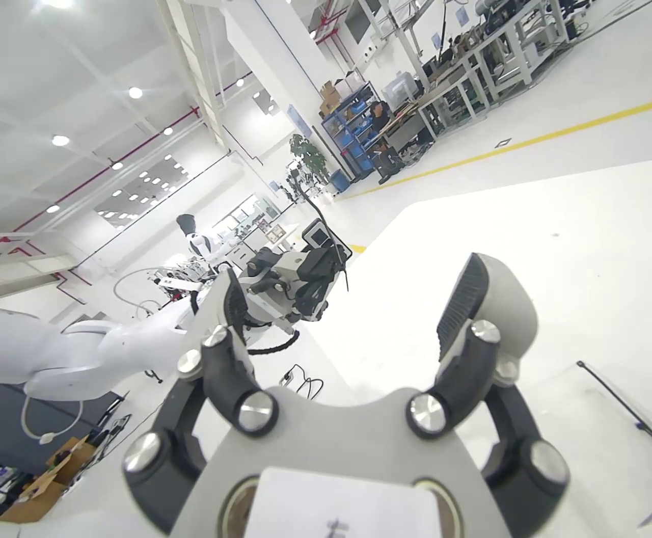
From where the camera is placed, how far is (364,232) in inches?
117.28

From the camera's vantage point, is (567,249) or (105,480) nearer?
(567,249)

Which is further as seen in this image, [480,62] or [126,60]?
[126,60]

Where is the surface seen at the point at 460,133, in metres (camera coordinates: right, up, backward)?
(1.672, 1.726, -3.300)

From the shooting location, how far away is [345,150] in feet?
15.999

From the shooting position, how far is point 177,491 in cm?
5.1

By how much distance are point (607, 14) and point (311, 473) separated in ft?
17.506

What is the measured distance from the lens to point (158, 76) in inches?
202.49

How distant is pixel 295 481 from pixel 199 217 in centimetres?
726.9

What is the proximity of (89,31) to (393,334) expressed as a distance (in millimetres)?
6517

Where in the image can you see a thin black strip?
(623, 405)

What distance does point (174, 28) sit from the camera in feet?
14.840

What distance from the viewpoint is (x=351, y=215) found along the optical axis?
383.3 cm

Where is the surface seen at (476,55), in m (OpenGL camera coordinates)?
(1.727, 2.582, -2.996)

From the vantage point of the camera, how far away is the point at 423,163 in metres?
3.424

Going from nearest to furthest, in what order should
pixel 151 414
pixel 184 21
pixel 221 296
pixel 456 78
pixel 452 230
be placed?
pixel 221 296 → pixel 452 230 → pixel 151 414 → pixel 456 78 → pixel 184 21

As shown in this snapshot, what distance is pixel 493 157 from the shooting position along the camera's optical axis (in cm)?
218.8

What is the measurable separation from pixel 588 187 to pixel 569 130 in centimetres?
203.0
